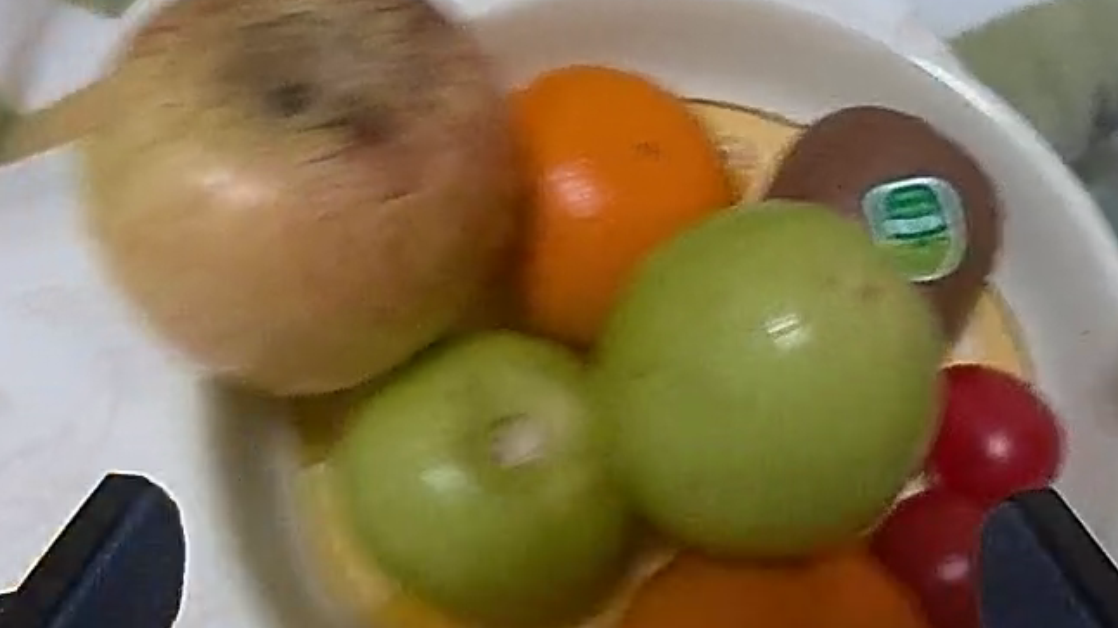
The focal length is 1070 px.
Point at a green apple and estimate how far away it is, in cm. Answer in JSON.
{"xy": [769, 353], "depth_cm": 14.1}
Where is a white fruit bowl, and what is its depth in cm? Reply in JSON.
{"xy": [712, 42], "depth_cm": 25.5}
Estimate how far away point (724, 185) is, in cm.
20.6
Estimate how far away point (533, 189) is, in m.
0.193
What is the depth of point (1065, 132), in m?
0.464
